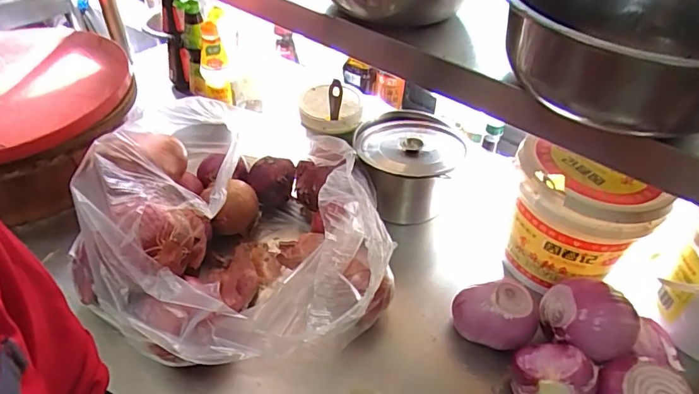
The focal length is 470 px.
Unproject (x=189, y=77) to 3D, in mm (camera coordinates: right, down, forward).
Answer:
(-307, -228, 906)

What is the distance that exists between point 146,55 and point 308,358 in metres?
1.059

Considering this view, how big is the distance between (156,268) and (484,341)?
0.394 m

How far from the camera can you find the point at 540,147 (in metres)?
0.614

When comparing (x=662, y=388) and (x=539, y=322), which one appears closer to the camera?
(x=662, y=388)

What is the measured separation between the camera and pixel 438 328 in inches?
24.07

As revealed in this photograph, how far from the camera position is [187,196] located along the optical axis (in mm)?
571

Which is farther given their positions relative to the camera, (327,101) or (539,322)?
(327,101)

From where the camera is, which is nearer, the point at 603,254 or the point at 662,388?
the point at 662,388

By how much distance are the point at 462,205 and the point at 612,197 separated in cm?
26.2

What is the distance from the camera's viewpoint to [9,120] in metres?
0.696

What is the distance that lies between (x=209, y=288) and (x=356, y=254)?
0.193 metres

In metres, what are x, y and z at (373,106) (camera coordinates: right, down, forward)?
(0.040, -0.154, 0.804)

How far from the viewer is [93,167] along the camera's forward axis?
1.701 ft

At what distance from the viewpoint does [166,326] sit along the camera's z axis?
48.3 cm

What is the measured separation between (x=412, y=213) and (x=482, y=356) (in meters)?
0.226

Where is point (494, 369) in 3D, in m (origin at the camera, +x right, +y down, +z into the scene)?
(0.178, 0.211, 0.579)

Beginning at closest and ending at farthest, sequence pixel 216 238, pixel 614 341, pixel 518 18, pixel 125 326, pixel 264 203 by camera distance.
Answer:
pixel 518 18, pixel 125 326, pixel 614 341, pixel 216 238, pixel 264 203

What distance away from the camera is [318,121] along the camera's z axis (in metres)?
0.745

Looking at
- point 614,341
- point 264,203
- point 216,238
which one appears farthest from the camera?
point 264,203

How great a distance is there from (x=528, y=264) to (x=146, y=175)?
1.662 feet

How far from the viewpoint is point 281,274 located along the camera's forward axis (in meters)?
0.660

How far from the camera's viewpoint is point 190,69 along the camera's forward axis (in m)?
0.900
